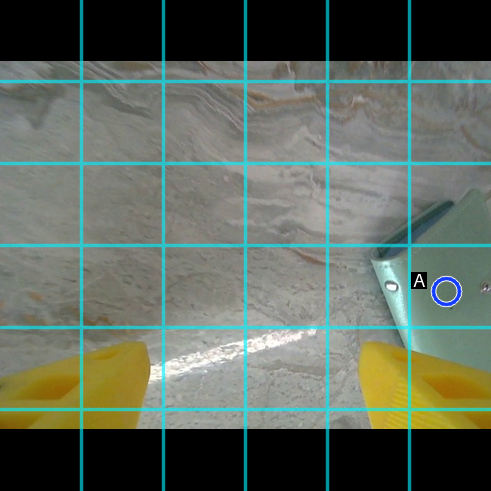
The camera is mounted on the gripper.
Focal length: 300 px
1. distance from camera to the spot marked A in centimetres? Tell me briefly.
That's 15.9 centimeters.
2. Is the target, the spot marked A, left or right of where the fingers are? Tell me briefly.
I'd say right.
